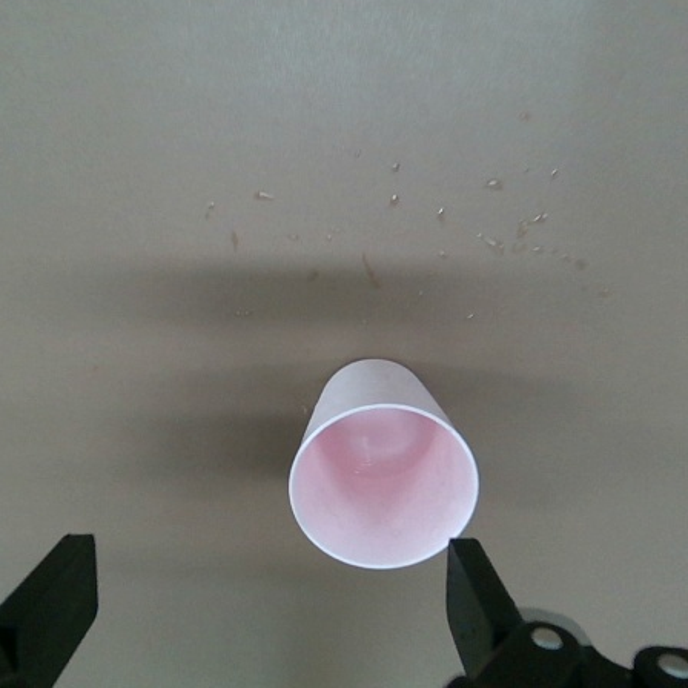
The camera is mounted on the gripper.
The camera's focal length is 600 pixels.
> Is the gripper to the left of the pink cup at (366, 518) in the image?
yes
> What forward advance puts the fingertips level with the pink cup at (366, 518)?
0.109 metres
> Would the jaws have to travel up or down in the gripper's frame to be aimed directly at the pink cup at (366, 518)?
down
